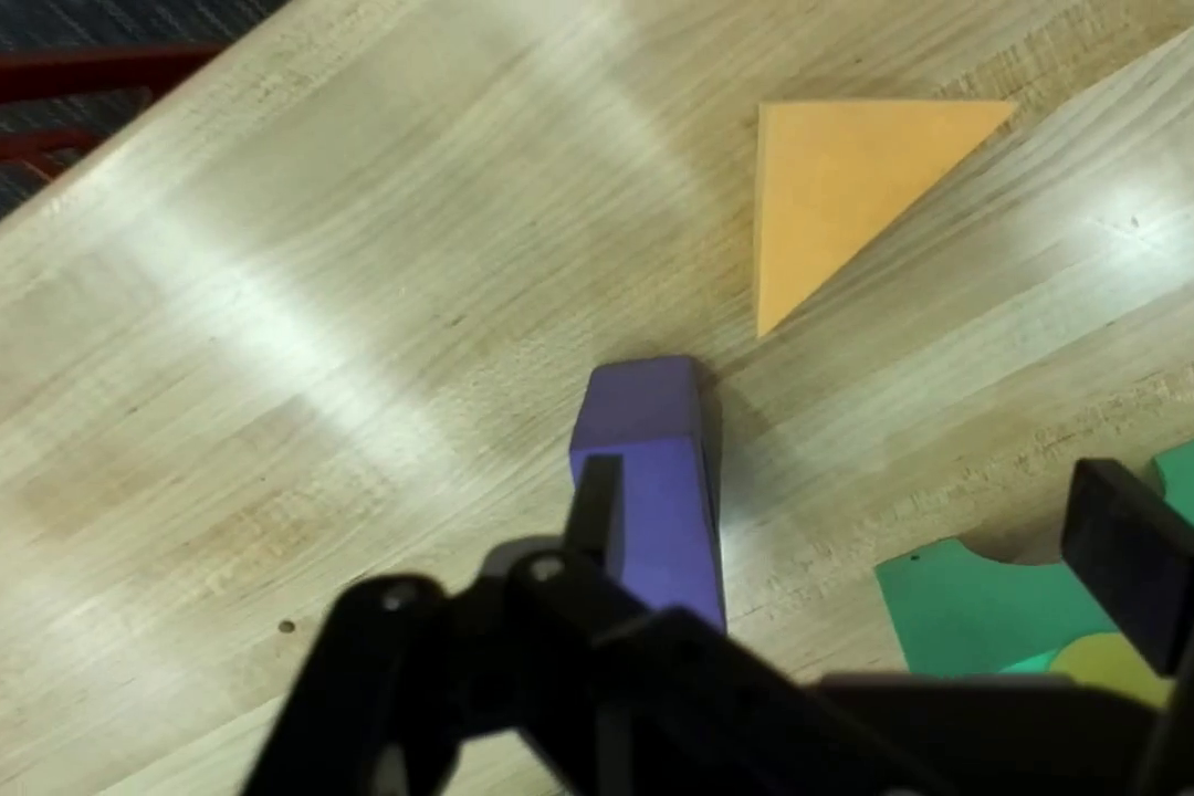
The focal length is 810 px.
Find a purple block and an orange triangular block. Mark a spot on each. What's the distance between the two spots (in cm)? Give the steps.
Purple block: pixel (640, 423), depth ≈ 24.4 cm
Orange triangular block: pixel (852, 156), depth ≈ 24.2 cm
Offset in the image plane ≈ 10.2 cm
Depth offset = 24.4 − 24.2 = 0.2 cm
Distance = √(offset in the image plane² + depth offset²) = √(10.2² + 0.2²) = 10.2 cm
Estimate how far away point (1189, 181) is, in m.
0.283
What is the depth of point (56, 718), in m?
0.369
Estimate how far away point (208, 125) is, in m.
0.277
